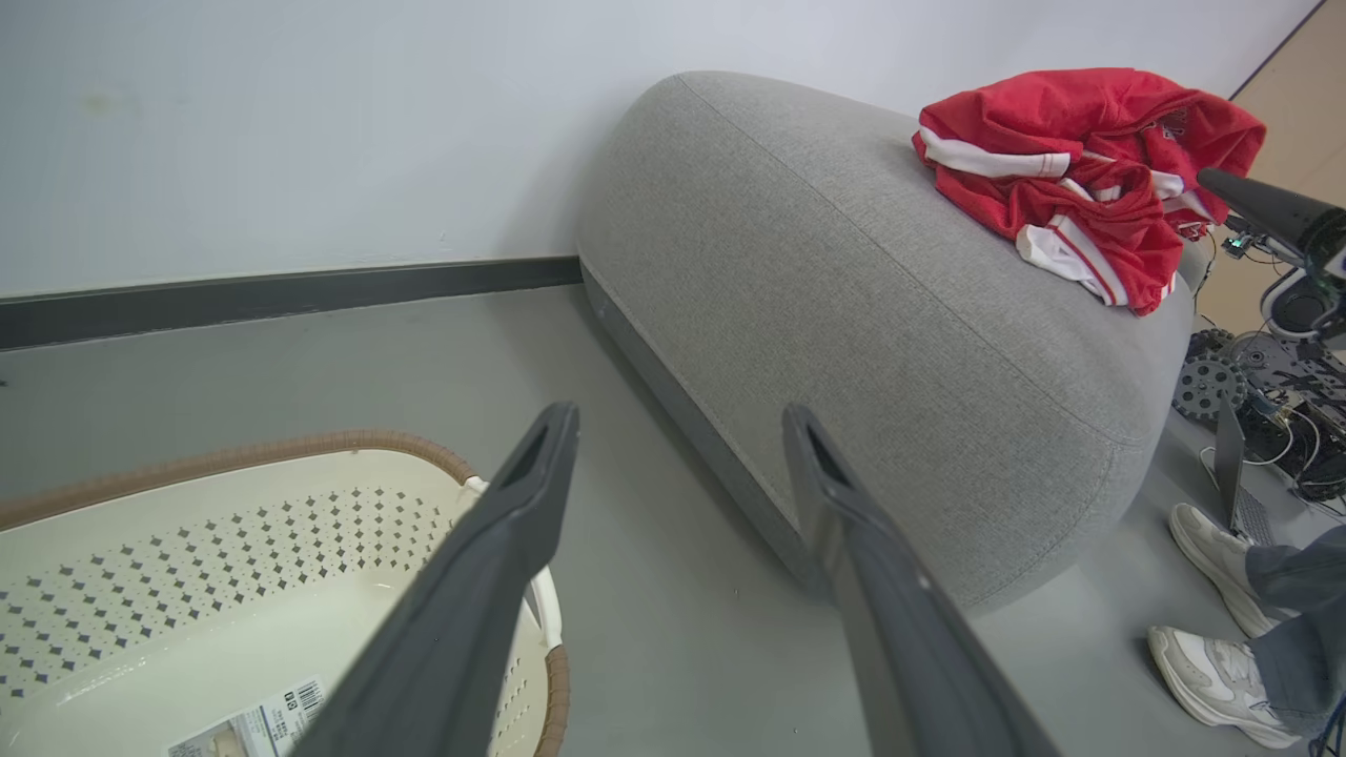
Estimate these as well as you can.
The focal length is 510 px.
Roughly where is the clothing relative to the camera, in inches? Use x right, y down, z forward for the axes and give x, y, z. (11.2, -7.1, 14.1)
